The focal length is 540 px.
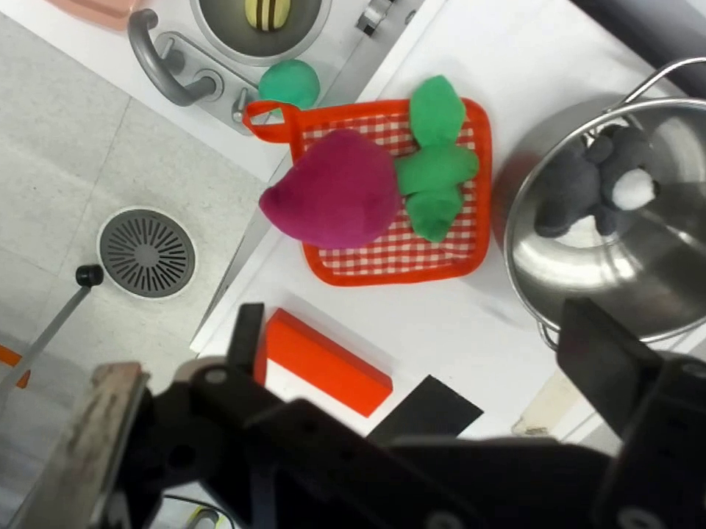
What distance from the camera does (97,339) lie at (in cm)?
141.1

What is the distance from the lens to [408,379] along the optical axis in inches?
14.50

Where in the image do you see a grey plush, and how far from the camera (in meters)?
[582, 179], 0.275 meters

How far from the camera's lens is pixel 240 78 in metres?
0.647

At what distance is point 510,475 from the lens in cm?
8.9

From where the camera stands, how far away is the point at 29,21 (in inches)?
24.36

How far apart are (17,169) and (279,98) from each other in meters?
0.916

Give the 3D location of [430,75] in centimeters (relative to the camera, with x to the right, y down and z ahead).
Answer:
(4.0, -10.0, 28.7)

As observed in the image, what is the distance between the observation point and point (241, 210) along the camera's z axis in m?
1.243

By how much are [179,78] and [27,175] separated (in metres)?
0.794

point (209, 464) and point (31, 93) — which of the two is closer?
point (209, 464)

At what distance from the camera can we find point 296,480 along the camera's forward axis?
3.38 inches

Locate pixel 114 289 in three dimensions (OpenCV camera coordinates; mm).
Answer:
(-611, 63, 1344)

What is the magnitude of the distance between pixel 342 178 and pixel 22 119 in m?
1.199

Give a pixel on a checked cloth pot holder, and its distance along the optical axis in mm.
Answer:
[389,259], 329 mm

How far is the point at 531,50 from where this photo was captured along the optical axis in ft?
0.927

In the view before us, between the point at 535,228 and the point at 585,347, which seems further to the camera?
the point at 535,228

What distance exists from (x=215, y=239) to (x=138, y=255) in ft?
0.639

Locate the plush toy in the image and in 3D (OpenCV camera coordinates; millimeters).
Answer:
[366, 189], at (6, -36, 258)

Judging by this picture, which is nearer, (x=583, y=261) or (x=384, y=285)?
(x=583, y=261)
